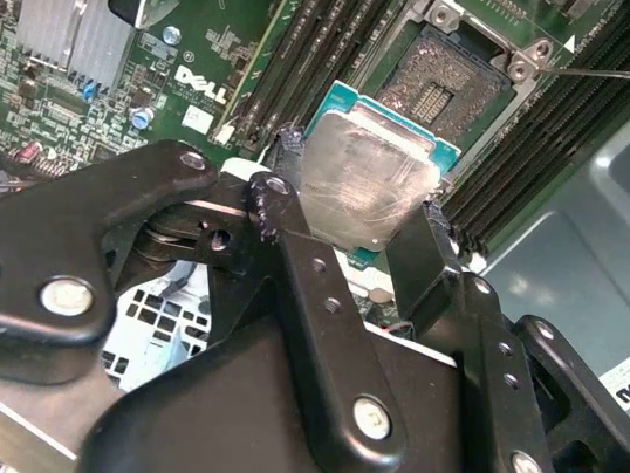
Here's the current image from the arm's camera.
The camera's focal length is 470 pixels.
Q1. please estimate depth for the thin locking lever at [618, 73]
(1) 20.7 cm (2) 10.0 cm
A1. 1

Q2. Give me the range from the camera to the cpu at [367, 173].
(1) 14.1 cm (2) 28.5 cm
A2. 1

Q3. Please tell me whether the surface at [305, 186] or the surface at [565, 172] is farther from the camera.
(1) the surface at [565, 172] (2) the surface at [305, 186]
A3. 1

Q4. depth check: the surface at [536, 54] vs the surface at [484, 464], which is farther
(1) the surface at [484, 464] (2) the surface at [536, 54]
A4. 2

Q5. Please verify whether the lens is less than 30 cm from the surface at [433, 219].
(1) Yes (2) No
A5. 1

Q6. Estimate the real-world distance between the cpu at [367, 173] and the thin locking lever at [618, 73].
(1) 15.2 cm (2) 38.7 cm (3) 24.2 cm (4) 61.8 cm
A6. 1

Q7. Where along the depth axis is the surface at [143, 265], counting from the camera?
(1) 9.8 cm (2) 4.3 cm (3) 6.5 cm (4) 14.7 cm
A7. 1

Q8. Please tell me the depth of the surface at [305, 389] as seen from the camera.
(1) 6.7 cm (2) 3.3 cm
A8. 1

